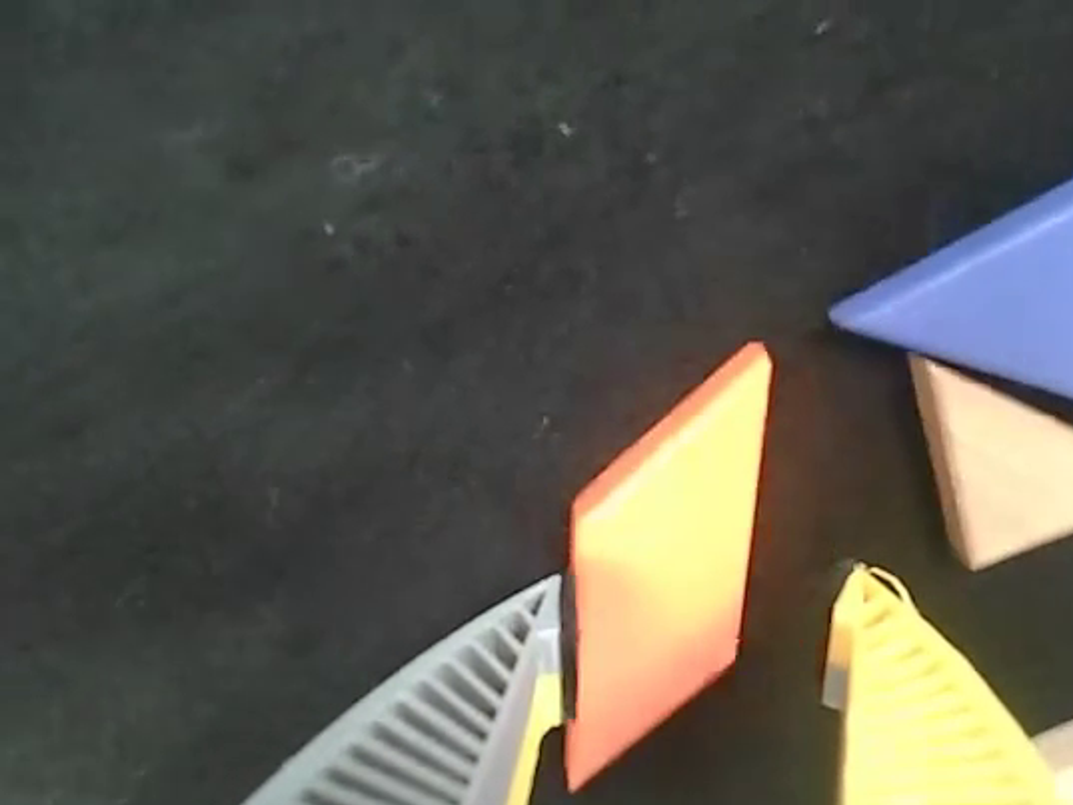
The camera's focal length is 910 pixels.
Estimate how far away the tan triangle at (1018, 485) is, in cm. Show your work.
Actual size ≈ 2.5 cm
Edges: (978, 570), (1052, 415)
Size in the image = √((1052 − 978)² + (570 − 415)²) = 172 px
Depth = focal length × actual size / size in the image = 910 × 2.5 / 172 = 13.2 cm
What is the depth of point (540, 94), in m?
0.110
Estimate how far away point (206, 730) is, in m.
0.138
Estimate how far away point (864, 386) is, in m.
0.131
